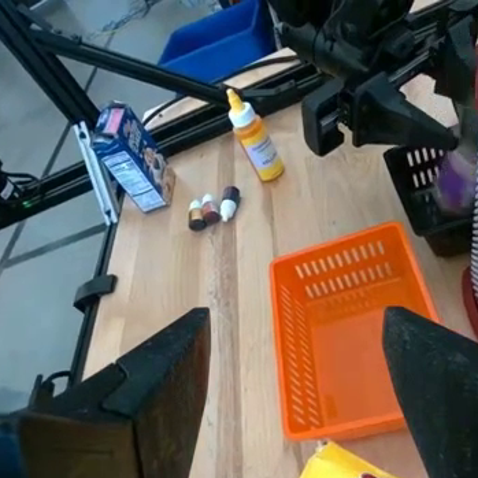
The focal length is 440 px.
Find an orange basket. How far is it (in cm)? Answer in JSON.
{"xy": [352, 275], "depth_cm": 38.1}
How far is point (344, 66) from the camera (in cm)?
35.3
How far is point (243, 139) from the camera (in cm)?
49.8
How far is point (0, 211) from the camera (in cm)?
74.8
